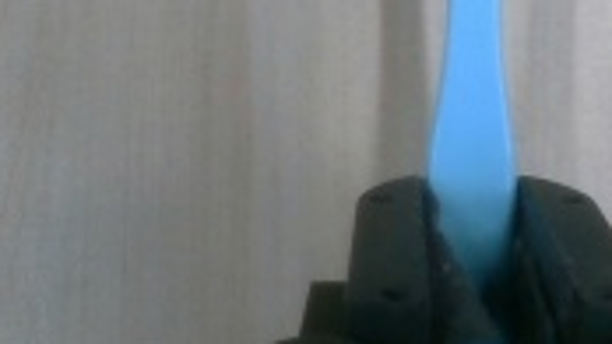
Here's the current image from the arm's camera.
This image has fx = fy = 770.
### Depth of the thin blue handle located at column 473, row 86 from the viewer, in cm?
9.3 cm

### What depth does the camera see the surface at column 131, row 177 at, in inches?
5.4 in

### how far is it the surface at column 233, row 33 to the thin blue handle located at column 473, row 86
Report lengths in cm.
5.3 cm

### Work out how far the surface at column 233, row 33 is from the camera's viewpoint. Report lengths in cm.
13.3 cm

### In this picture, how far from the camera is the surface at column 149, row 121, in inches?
5.4 in

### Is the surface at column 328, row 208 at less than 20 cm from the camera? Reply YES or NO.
YES

